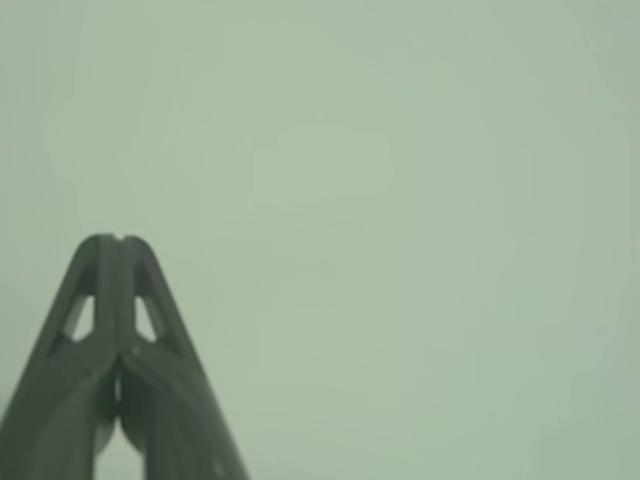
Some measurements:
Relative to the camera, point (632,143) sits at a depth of 0.687 m.
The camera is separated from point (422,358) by 0.782 m.
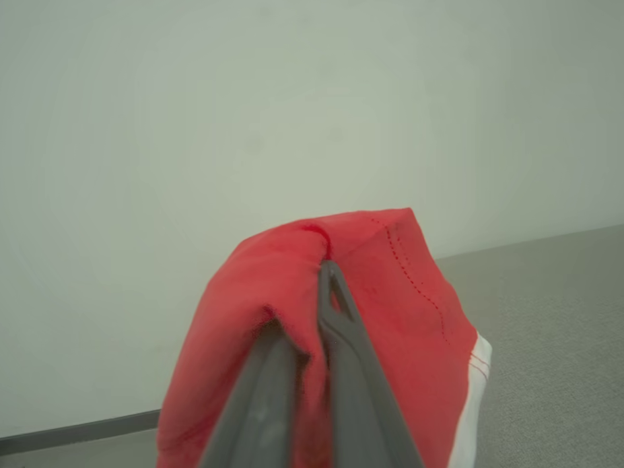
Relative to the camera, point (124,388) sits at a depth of 0.701 m.
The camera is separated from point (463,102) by 0.589 m.
